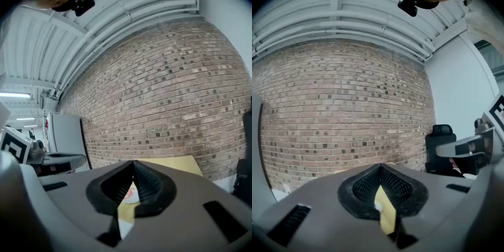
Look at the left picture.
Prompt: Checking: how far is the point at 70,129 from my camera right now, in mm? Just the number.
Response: 1183

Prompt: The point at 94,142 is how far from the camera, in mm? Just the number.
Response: 1233

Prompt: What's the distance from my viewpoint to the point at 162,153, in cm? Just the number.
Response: 67.2

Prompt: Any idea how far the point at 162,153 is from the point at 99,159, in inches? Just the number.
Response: 40.3

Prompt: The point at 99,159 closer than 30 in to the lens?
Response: nope

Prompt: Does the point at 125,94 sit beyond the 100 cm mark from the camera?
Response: nope

